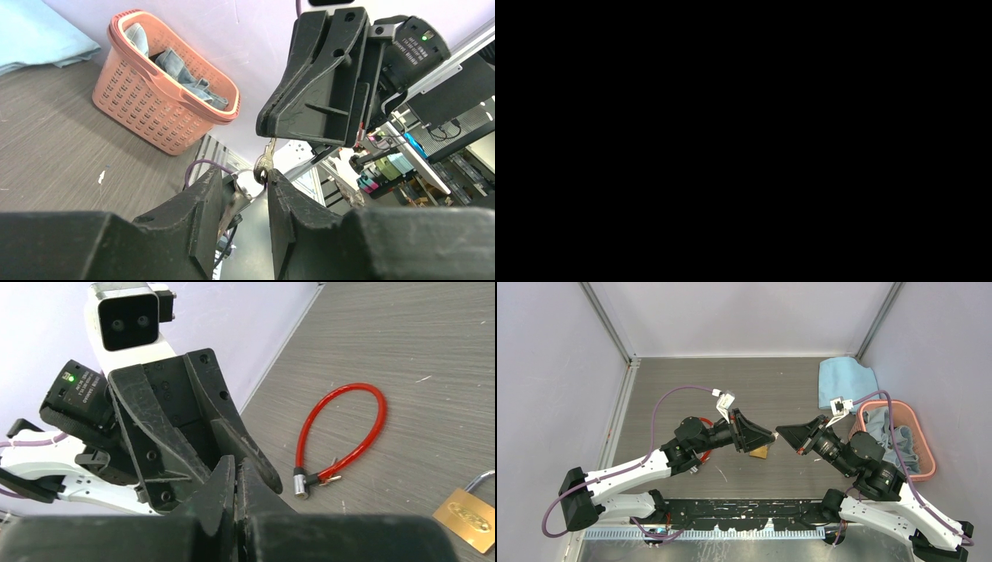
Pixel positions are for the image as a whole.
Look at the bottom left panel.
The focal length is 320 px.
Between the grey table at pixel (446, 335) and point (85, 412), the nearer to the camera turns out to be point (85, 412).
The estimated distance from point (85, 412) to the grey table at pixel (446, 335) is 57.2cm.
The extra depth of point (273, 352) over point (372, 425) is 37.7cm.
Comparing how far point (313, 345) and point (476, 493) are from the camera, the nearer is point (476, 493).
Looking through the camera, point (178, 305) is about 80.2cm away.
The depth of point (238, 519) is 8.1cm.
